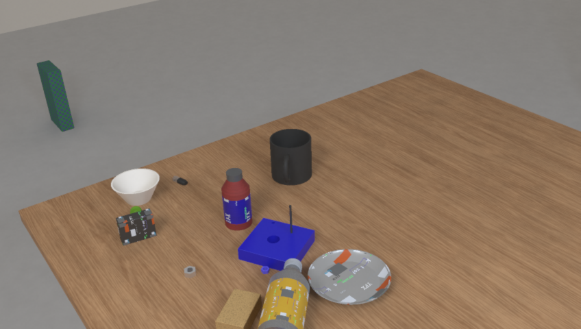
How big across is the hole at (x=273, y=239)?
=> 2.3 centimetres.
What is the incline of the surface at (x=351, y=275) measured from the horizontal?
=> 0°.
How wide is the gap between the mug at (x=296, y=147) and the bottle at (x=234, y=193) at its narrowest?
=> 10.2 centimetres.
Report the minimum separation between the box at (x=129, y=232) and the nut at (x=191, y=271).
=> 12.9 centimetres.
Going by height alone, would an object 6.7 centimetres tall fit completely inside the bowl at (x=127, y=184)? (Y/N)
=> N.
